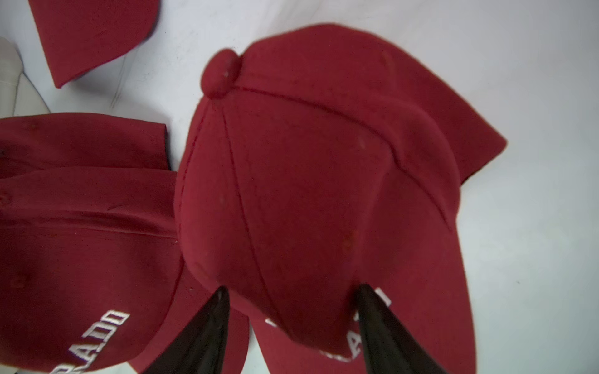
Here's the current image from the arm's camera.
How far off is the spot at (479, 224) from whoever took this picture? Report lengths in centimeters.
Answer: The camera is 13.3 centimeters from the spot at (479, 224).
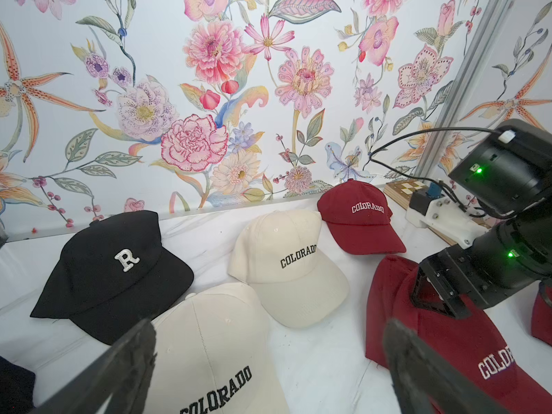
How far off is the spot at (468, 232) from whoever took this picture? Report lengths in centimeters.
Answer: The camera is 28.8 centimeters from the spot at (468, 232).
